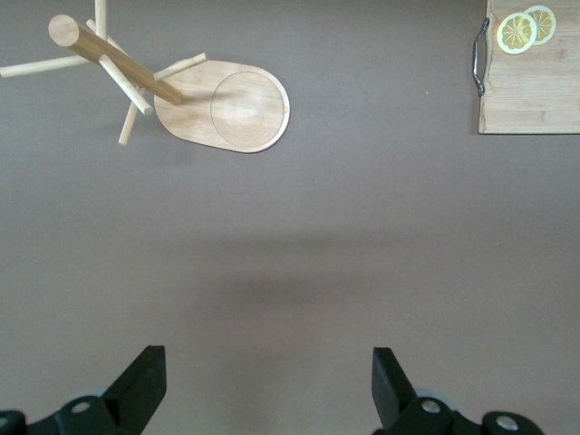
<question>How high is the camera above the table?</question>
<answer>about 597 millimetres</answer>
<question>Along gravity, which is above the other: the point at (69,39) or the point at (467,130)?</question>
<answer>the point at (69,39)</answer>
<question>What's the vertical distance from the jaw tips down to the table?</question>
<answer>about 444 millimetres</answer>
